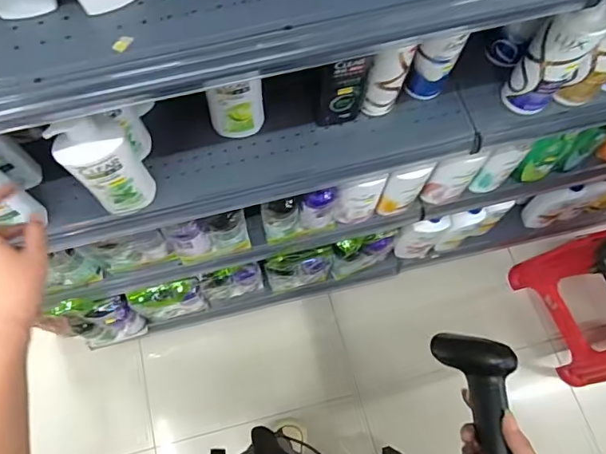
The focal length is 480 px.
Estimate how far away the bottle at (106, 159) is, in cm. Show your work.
Edges: (60, 122), (146, 207)
Actual size ~ 16.4 cm
Size in pixels = sqrt((146 - 60)**2 + (207 - 122)**2) = 121 px
Distance from the camera = focal length * actual size / size in pixels = 480 * 16.4 / 121 = 65.1 cm
